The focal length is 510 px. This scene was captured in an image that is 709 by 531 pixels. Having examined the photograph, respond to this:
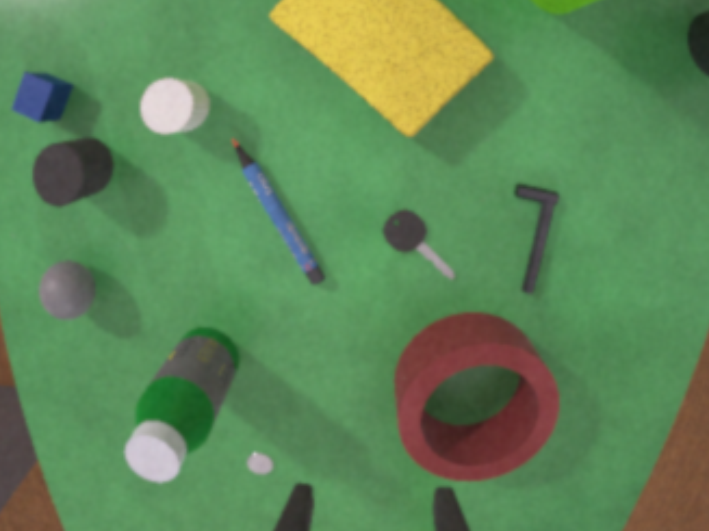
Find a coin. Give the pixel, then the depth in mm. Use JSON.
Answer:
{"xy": [261, 462], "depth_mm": 361}

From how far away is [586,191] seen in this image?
299mm

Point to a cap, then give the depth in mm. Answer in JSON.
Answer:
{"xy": [174, 105], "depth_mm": 258}

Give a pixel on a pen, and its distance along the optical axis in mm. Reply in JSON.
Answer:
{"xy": [280, 217], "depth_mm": 298}

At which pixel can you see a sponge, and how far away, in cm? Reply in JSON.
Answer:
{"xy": [382, 33], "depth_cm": 25.1}

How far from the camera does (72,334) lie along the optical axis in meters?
0.334

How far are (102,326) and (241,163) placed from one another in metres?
0.157

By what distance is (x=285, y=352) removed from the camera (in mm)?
335

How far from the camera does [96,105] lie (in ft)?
0.941

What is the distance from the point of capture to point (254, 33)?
276mm

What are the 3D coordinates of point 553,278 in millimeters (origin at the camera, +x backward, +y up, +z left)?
(-316, -6, -131)

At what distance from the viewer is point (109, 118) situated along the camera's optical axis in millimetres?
289

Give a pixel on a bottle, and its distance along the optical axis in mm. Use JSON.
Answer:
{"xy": [183, 404], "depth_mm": 250}

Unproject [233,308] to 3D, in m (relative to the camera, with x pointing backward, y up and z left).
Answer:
(-0.326, -0.027, 0.080)

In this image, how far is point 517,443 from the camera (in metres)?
0.305

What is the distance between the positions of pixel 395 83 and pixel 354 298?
137mm

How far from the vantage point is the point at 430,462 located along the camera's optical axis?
0.996 feet

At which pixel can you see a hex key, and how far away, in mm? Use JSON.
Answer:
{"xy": [540, 230], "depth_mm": 299}
